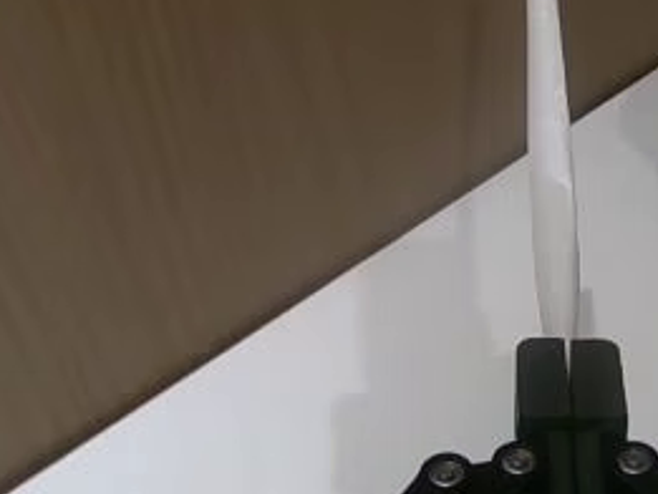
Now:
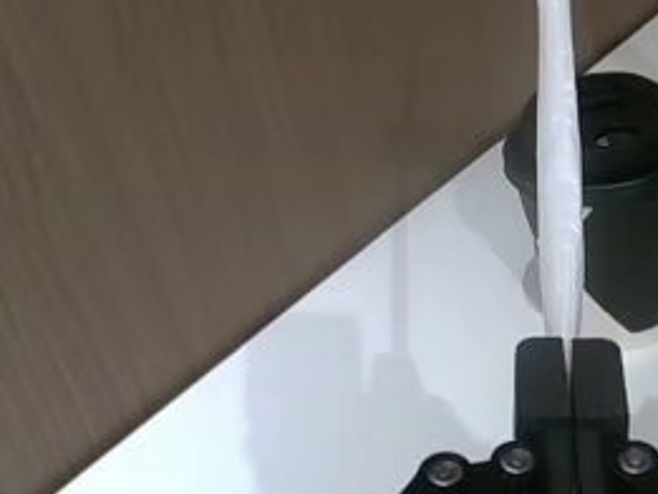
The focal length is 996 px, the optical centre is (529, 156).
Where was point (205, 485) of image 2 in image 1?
[359, 365]
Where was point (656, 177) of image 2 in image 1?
out of view
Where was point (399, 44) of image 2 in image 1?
out of view
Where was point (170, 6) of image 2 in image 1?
out of view
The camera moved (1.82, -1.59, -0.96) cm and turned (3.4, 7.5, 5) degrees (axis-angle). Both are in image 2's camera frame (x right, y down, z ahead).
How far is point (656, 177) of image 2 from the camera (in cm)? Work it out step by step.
Match in image 1: out of view, so can't triangulate
Depth ≈ 40.6 cm
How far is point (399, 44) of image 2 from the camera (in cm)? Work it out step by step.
Match in image 1: out of view, so can't triangulate
Depth ≈ 56.4 cm
